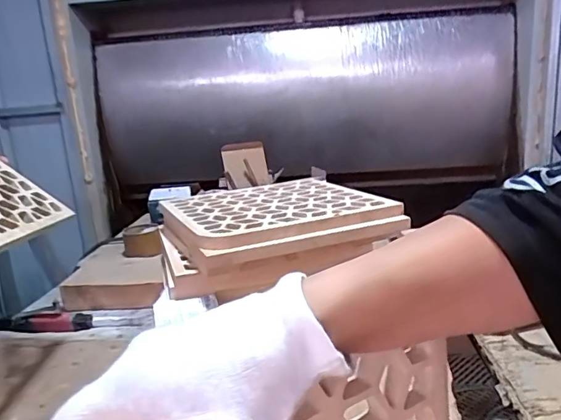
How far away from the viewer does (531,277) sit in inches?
10.67

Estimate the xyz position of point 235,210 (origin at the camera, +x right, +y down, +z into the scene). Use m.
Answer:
(-0.067, 0.001, 0.734)

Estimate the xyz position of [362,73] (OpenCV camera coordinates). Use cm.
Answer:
(36.5, -60.8, 219.1)

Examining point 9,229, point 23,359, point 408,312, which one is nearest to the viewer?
point 408,312

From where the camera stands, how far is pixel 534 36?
184.2 cm

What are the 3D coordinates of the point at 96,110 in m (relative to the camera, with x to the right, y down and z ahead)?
(-0.877, -0.474, 2.356)

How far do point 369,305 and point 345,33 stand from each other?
6.858ft

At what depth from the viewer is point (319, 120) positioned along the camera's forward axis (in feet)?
7.253

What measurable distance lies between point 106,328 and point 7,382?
0.640ft

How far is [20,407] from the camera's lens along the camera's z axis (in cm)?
69.1

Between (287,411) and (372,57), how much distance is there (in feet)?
7.076

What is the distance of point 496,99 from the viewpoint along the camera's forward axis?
7.739ft

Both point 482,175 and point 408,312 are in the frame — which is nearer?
point 408,312

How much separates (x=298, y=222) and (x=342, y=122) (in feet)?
5.294

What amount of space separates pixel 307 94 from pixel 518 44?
2.778 ft

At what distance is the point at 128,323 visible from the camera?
932 millimetres

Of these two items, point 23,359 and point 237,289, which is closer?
point 237,289

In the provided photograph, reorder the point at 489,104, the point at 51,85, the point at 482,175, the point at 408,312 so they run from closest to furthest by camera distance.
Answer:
the point at 408,312, the point at 51,85, the point at 489,104, the point at 482,175

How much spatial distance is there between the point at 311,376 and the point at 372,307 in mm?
46

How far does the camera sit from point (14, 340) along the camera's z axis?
2.948 ft

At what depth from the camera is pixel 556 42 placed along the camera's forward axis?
1.835 metres

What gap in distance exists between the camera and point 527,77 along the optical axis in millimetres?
1928

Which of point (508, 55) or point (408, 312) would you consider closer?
point (408, 312)
